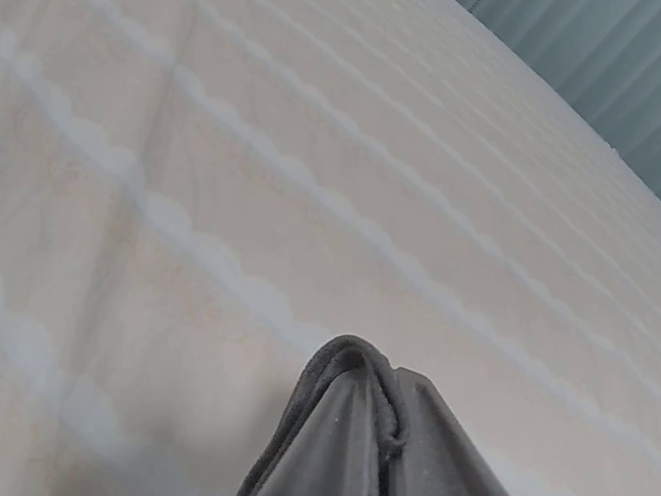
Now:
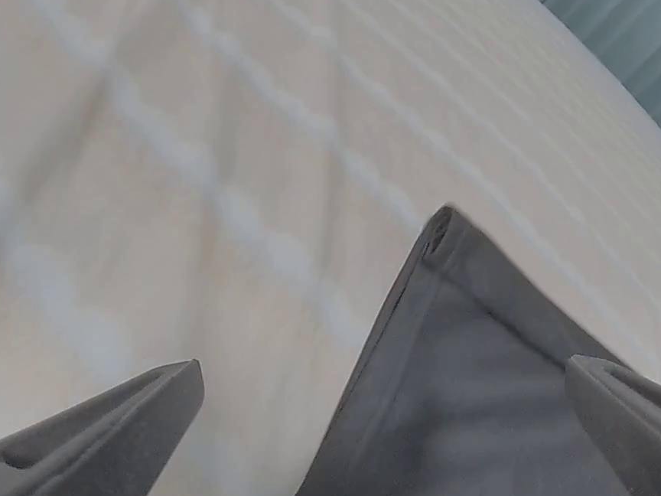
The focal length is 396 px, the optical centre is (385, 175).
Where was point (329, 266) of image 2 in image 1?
[95, 359]
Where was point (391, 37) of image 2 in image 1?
[258, 47]
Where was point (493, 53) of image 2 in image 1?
[398, 60]
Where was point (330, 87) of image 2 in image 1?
[149, 111]
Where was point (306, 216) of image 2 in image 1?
[72, 289]
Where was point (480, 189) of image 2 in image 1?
[350, 228]
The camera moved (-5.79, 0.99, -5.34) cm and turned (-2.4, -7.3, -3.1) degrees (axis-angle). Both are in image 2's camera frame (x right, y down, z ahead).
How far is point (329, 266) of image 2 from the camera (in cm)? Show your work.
Same point in image 1: (95, 359)
Lens distortion: too large to triangulate
Depth by eye ≈ 17.0 cm
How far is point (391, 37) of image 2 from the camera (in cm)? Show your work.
Same point in image 1: (258, 47)
Lens distortion: too large to triangulate
Depth by eye ≈ 33.7 cm
